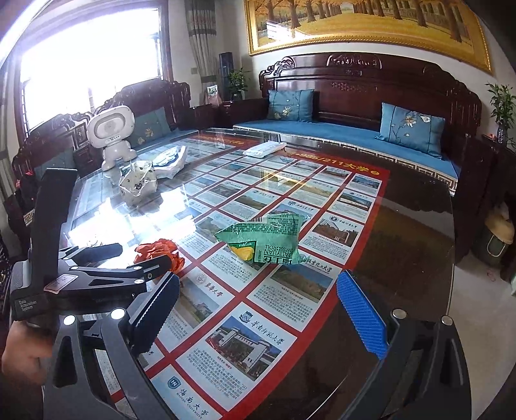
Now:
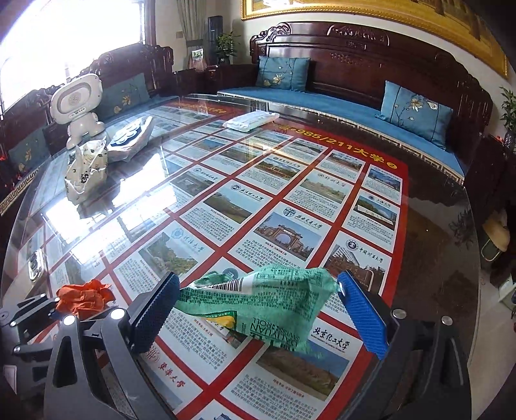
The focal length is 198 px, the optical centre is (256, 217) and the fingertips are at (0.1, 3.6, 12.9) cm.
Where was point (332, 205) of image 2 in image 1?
[321, 199]
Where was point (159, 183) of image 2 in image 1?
[200, 191]
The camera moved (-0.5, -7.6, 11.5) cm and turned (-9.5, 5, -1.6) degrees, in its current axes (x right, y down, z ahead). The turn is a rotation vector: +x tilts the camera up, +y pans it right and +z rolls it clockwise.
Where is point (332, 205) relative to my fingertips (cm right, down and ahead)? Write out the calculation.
Same point in image 1: (321, 199)
Lens distortion: small
With the camera's turn undone = (321, 199) rotated by (9.5, -5, 1.6) degrees = (305, 168)
Parallax in y = 168 - 205 = -37 px
Pixels from centre = 168 - 217 = -49 px
Depth = (focal length × move down - pixels from centre × move ahead) / parallax = (198 × (-7.6) - (-49) × 11.5) / (-37) = (-1504.8 - (-563.5)) / (-37) = -941.3 / (-37) = 25.4 cm
Right of the camera ≈ 10.2 cm
Down from the camera ≈ -1.5 cm
Offset = (right, down, depth) - fingertips = (10.2, -1.5, 25.4) - (0.1, 3.6, 12.9) = (10.1, -5.1, 12.5) cm
Is that point where the fingertips would close? no
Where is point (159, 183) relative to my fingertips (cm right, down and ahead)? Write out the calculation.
Same point in image 1: (200, 191)
Lens distortion: too large to triangulate
Estimated depth ≈ 28.4 cm
Right of the camera ≈ -15.4 cm
Down from the camera ≈ -5.4 cm
Offset = (right, down, depth) - fingertips = (-15.4, -5.4, 28.4) - (0.1, 3.6, 12.9) = (-15.5, -9.0, 15.5) cm
Is that point where the fingertips would close? no
